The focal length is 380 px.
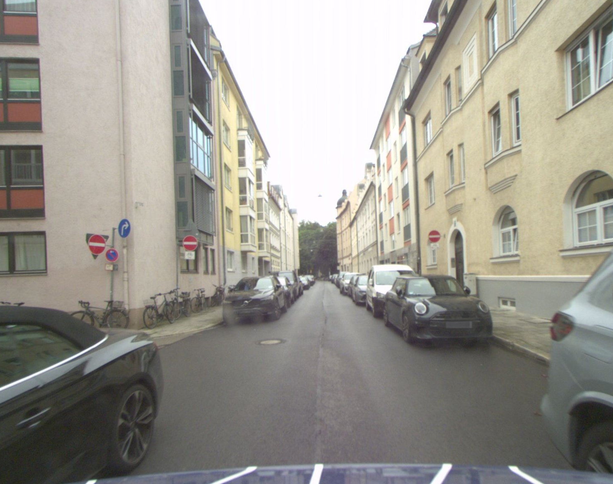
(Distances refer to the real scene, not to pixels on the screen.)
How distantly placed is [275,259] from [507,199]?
3442cm

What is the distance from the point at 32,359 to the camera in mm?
2435

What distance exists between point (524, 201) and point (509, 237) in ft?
7.42

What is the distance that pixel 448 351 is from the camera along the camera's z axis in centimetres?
736

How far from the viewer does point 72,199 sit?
12.0 m

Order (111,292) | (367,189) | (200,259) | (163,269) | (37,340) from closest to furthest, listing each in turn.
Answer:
(37,340), (111,292), (163,269), (200,259), (367,189)

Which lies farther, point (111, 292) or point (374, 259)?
point (374, 259)

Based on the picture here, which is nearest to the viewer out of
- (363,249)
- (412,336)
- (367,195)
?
(412,336)

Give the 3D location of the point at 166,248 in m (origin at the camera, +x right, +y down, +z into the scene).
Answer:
(-5.23, 0.27, 14.49)

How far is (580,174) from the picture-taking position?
27.3ft

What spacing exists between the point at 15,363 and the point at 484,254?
45.1 feet

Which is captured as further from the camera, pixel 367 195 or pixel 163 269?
pixel 367 195

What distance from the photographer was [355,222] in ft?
225

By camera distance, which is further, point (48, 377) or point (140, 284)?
point (140, 284)

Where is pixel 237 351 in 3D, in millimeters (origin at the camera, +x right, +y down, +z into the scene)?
(-1533, 2431, 8293)

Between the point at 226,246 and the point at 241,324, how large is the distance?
9.64m

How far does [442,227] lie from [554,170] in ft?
29.0

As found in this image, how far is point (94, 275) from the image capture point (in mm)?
11838

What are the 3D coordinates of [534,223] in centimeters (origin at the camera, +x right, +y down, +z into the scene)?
(622, -49, 1016)

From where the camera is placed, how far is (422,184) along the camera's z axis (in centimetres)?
2182

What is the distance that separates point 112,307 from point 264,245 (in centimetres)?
2528

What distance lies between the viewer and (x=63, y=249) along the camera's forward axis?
11.8m

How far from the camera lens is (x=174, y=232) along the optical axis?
15283mm
